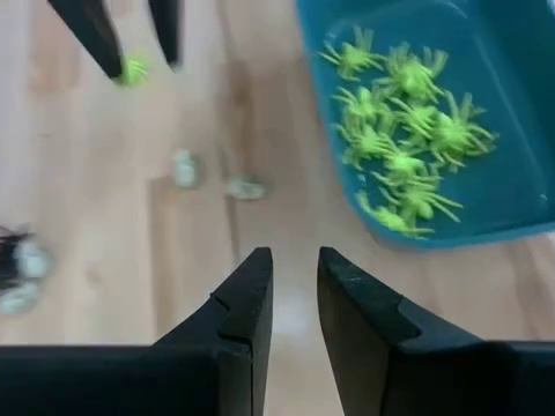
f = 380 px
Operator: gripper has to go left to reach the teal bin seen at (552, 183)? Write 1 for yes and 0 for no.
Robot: 0
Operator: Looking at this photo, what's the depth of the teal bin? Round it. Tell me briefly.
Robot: 0.16 meters, roughly.
